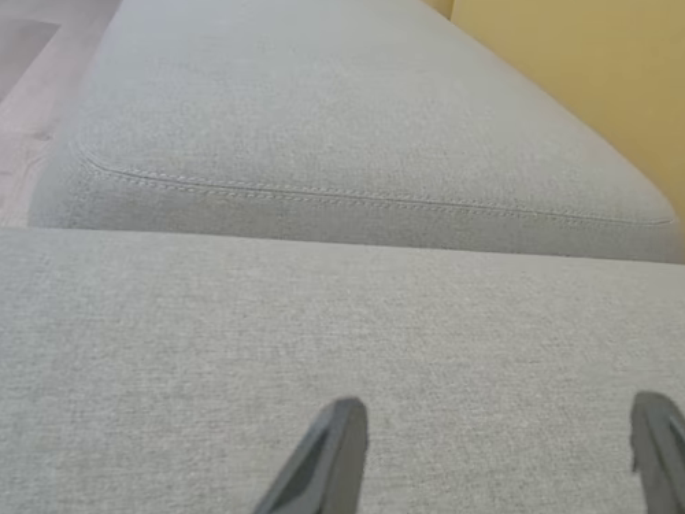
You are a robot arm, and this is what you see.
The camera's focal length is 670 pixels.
<question>Can you tell how far point (466, 366) is from the camera? Answer in cm. Use a full sentence.</question>
<answer>The estimated depth of point (466, 366) from the camera is 25.9 cm.</answer>
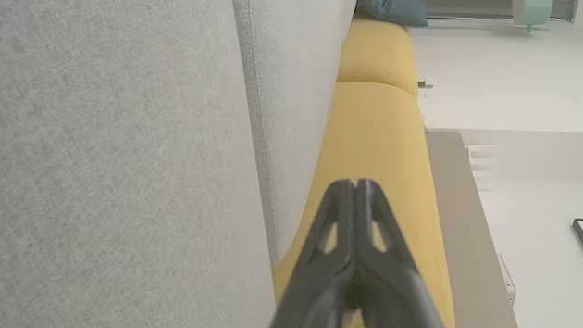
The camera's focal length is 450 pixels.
<question>Can you tell how far point (178, 228) is from the camera? Answer in cm. Use a full sentence.</question>
<answer>The estimated depth of point (178, 228) from the camera is 28.7 cm.</answer>
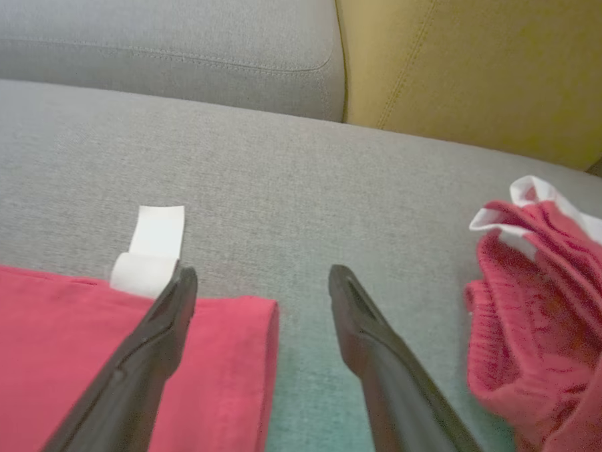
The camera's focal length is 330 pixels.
<question>Can you tell how far point (2, 154) is from the camera? Answer in cm. Use a full sentence.</question>
<answer>The estimated depth of point (2, 154) from the camera is 18.8 cm.</answer>
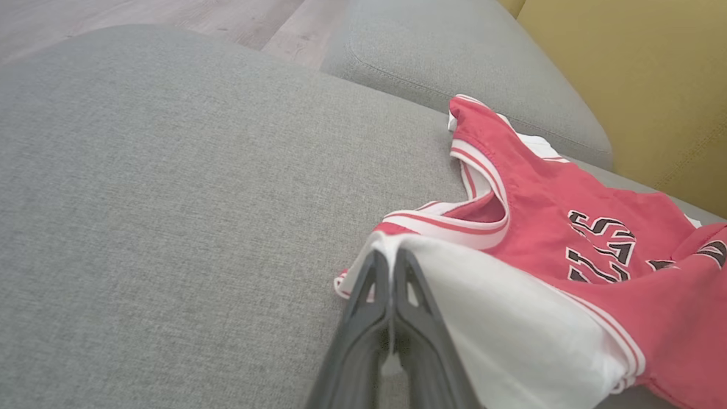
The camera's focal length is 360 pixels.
<question>Can you tell how far point (654, 208) is from the camera? Answer in cm. Use a full sentence.</question>
<answer>The estimated depth of point (654, 208) from the camera is 34.1 cm.</answer>
